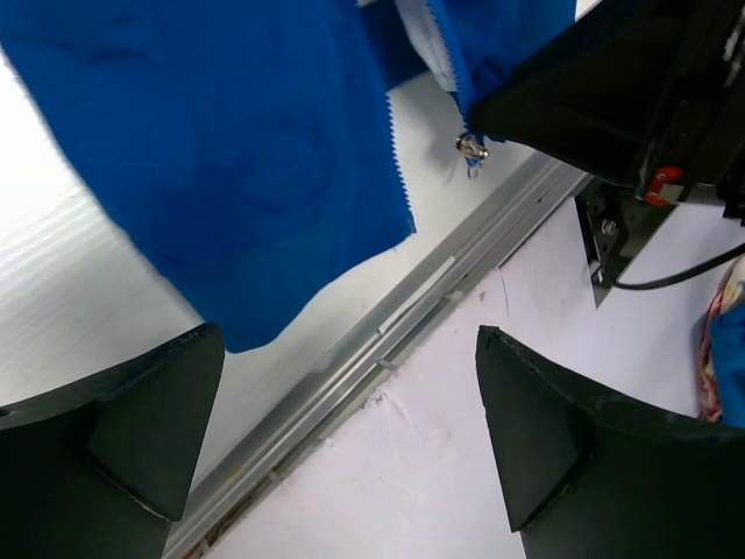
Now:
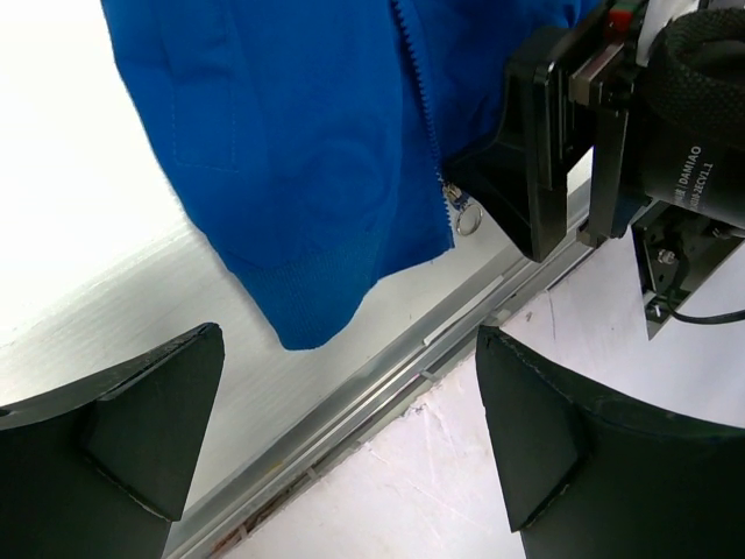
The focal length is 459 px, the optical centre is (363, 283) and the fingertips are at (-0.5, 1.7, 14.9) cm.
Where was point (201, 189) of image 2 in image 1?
[119, 187]
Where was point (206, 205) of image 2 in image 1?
[126, 205]
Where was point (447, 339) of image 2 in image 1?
[402, 325]
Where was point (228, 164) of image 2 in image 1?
[148, 159]
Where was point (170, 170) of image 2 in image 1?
[82, 167]
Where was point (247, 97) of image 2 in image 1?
[164, 82]
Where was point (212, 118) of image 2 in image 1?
[124, 106]
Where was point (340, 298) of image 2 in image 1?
[289, 293]
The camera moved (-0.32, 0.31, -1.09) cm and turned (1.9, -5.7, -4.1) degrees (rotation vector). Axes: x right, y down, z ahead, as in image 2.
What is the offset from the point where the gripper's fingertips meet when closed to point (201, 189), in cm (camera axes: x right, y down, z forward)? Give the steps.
In image 1: (119, 187)
Lens distortion: small
With the camera's turn undone = (119, 187) rotated by (-1.9, 5.7, 4.1) degrees = (183, 192)
Shift in x = 183 - 201 = -18 px
Pixels from centre = 183 - 363 = -180 px
Depth = (focal length * move right - pixels from centre * move ahead) / shift = (459 * (-0.32) - (-180) * (-1.09)) / (-18) = (-146.88 - 196.2) / (-18) = -343.08 / (-18) = 19.1 cm
Right of the camera = (x - centre x) * depth / focal length = (201 - 363) * 19.1 / 459 = -6.7 cm
Down from the camera = (y - centre y) * depth / focal length = (189 - 283) * 19.1 / 459 = -3.9 cm
From the fingertips = (right, down, depth) - fingertips = (-6.7, -3.9, 19.1) - (-0.5, 1.7, 14.9) = (-6.2, -5.6, 4.2) cm
Between the fingers? no
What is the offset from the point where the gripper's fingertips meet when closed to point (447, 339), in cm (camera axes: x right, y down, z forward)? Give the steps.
In image 1: (402, 325)
Lens distortion: small
With the camera's turn undone = (402, 325) rotated by (-1.9, 5.7, 4.1) degrees = (445, 345)
Shift in y = 345 - 339 = 6 px, too small to triangulate
Depth by eye ~ 29.7 cm
Right of the camera = (x - centre x) * depth / focal length = (447 - 363) * 29.7 / 459 = 5.4 cm
Down from the camera = (y - centre y) * depth / focal length = (339 - 283) * 29.7 / 459 = 3.6 cm
From the fingertips = (right, down, depth) - fingertips = (5.4, 3.6, 29.7) - (-0.5, 1.7, 14.9) = (5.9, 1.9, 14.8) cm
Between the fingers? no
